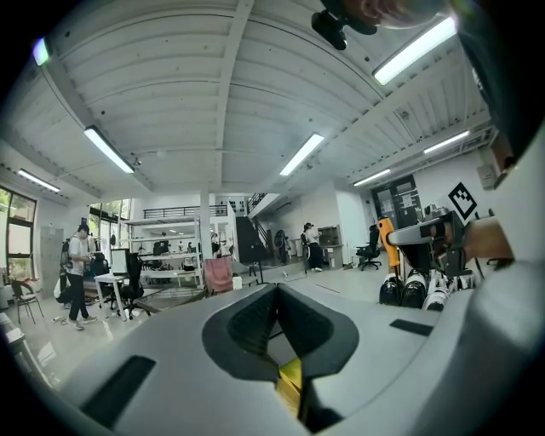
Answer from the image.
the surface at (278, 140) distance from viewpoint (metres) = 2.15
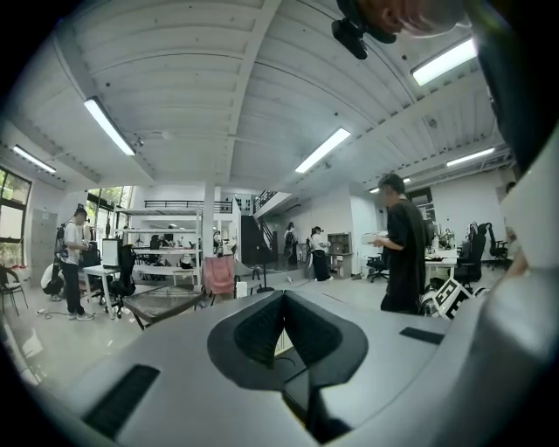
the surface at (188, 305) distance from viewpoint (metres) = 0.97
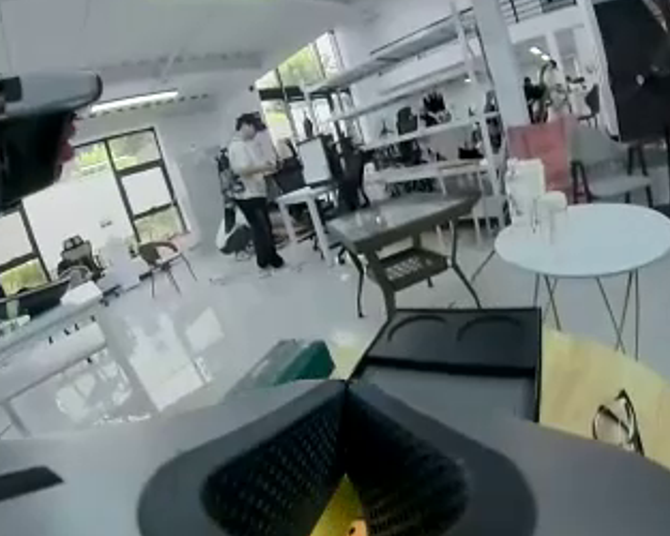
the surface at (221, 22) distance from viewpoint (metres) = 3.05
